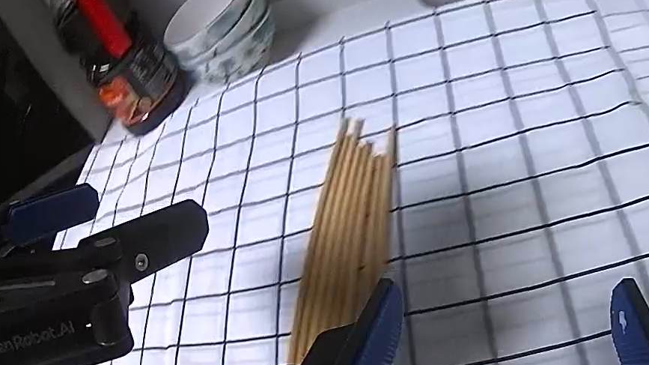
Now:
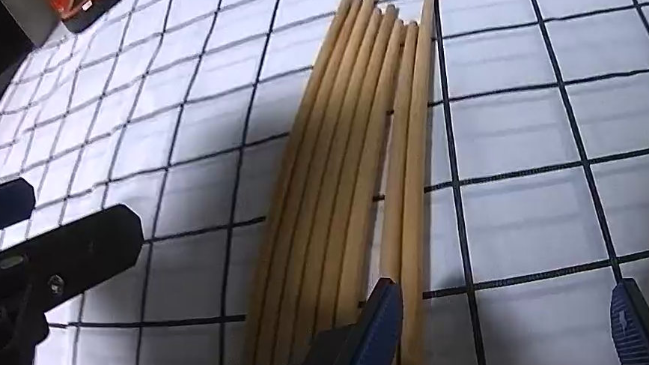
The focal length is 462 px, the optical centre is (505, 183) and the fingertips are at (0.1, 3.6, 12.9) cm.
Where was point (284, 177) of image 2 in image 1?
[309, 257]
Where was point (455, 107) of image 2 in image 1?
[404, 212]
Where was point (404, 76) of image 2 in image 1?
[376, 191]
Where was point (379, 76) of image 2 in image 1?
[361, 191]
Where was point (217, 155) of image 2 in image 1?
[267, 241]
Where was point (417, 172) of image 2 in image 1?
[382, 256]
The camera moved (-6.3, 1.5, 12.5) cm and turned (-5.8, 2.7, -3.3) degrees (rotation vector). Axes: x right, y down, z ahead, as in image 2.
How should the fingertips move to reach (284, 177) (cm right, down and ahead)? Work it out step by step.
In image 1: (309, 257)
Lens distortion: too large to triangulate
Depth by eye ≈ 16.8 cm
Right of the camera ≈ -8.8 cm
Down from the camera ≈ -0.2 cm
From the fingertips = (right, down, depth) - fingertips = (-8.8, -0.2, 16.8) - (0.1, 3.6, 12.9) = (-8.9, -3.8, 3.9) cm
Would the fingertips close on that exact spot? no
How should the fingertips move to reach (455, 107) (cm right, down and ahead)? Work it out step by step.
In image 1: (404, 212)
Lens distortion: small
With the camera's turn undone = (404, 212) rotated by (5.8, -2.7, 3.3) degrees = (381, 159)
Shift in x = 381 - 455 = -74 px
Pixels from centre = 381 - 505 = -124 px
Depth = (focal length × move right - pixels from centre × move ahead) / shift = (462 × (-6.3) - (-124) × 12.5) / (-74) = (-2910.6 - (-1550)) / (-74) = -1360.6 / (-74) = 18.4 cm
Right of the camera = (x - centre x) × depth / focal length = (455 - 505) × 18.4 / 462 = -2.0 cm
Down from the camera = (y - centre y) × depth / focal length = (107 - 183) × 18.4 / 462 = -3.0 cm
From the fingertips = (right, down, depth) - fingertips = (-2.0, -3.0, 18.4) - (0.1, 3.6, 12.9) = (-2.1, -6.6, 5.5) cm
Would the fingertips close on that exact spot? no
